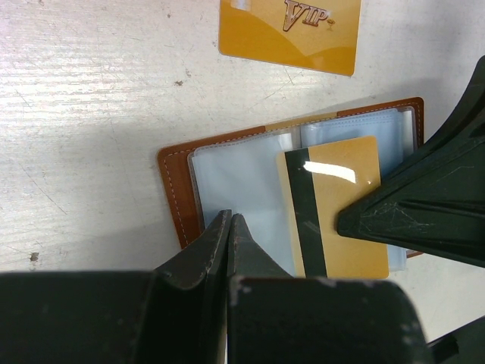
Starting at the gripper's fingertips, how far do you go along each camera axis (x right, y up, z backward) to get to the gold card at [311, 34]? Answer in millimeters as x, y, z.
Answer: (43, 99, -11)
